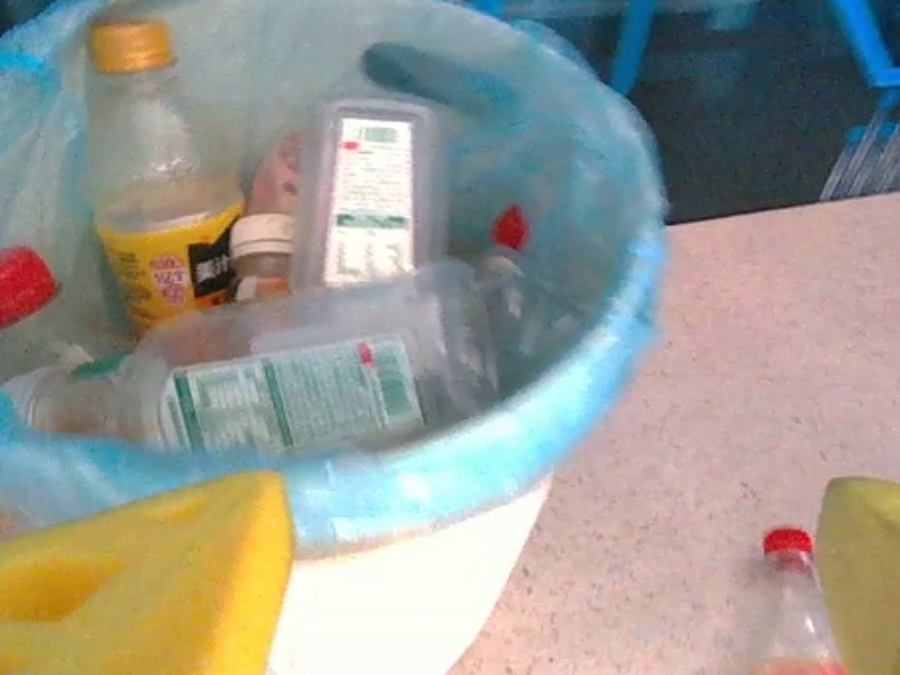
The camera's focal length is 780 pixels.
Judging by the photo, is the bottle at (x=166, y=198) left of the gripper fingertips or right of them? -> left
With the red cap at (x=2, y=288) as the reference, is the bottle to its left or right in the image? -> right
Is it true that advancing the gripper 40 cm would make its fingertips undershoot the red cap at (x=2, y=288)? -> Nope
